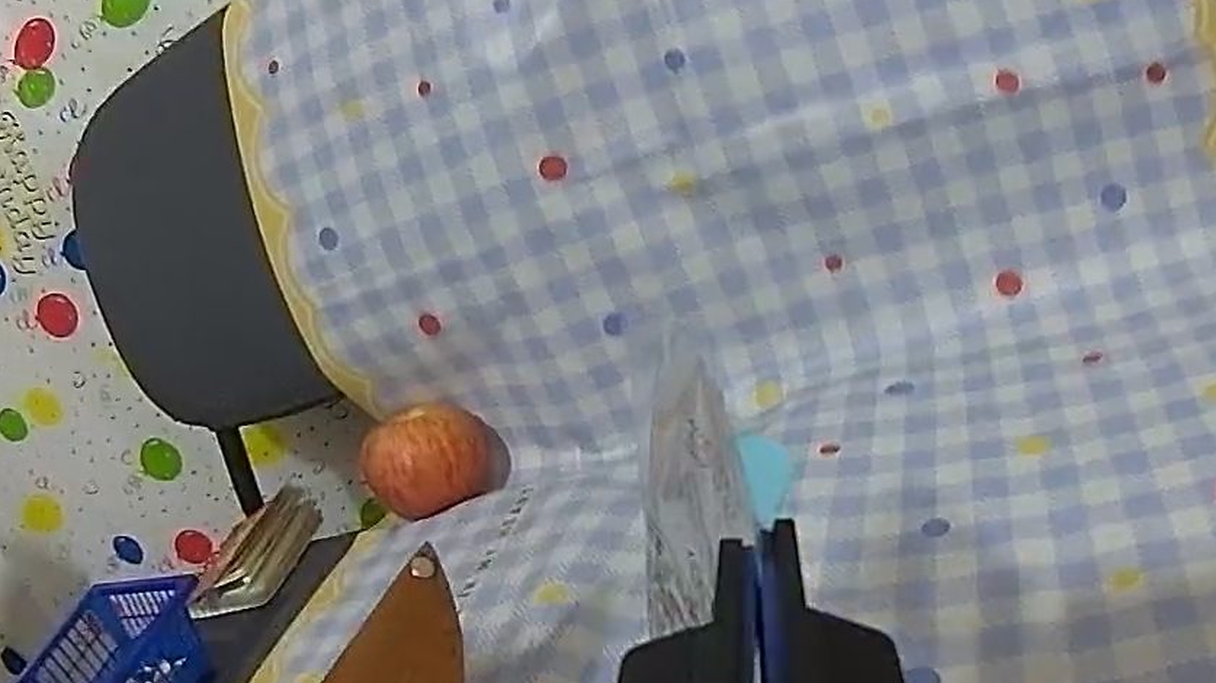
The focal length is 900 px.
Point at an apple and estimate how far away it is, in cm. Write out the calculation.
Location: (432, 458)
Edges: (406, 409), (452, 506)
Apparent size = √((452 − 406)² + (506 − 409)²) = 107 px
Actual size ≈ 6.6 cm
Distance from the camera = focal length × actual size ÷ apparent size = 900 × 6.6 ÷ 107 = 55.5 cm
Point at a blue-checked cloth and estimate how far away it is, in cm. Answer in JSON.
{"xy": [843, 38], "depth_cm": 44.8}
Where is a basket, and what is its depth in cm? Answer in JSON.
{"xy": [116, 682], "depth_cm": 34.5}
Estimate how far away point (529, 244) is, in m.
0.492
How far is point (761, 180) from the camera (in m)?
0.478
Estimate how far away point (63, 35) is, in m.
0.537
